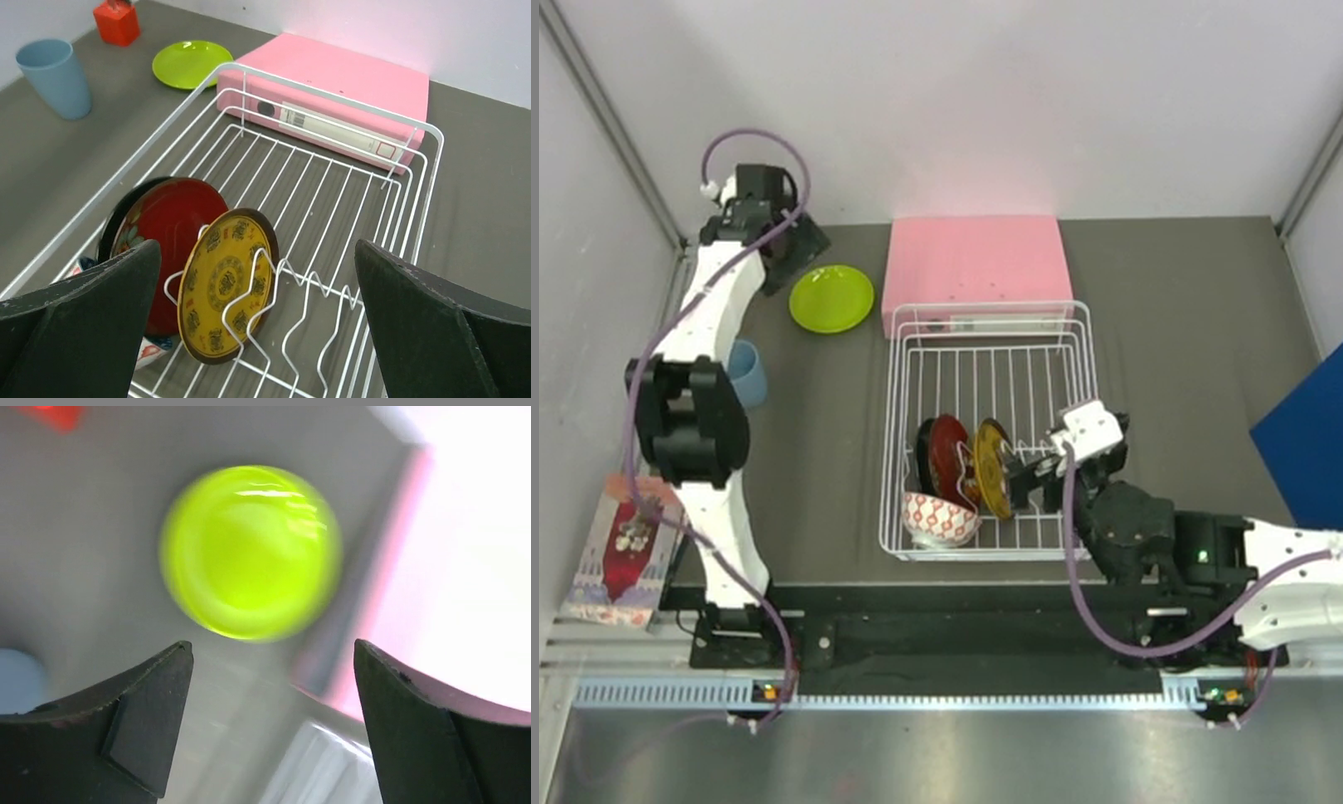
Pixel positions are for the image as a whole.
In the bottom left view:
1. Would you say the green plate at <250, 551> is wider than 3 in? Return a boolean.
True
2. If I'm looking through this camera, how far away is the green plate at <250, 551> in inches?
11.4 in
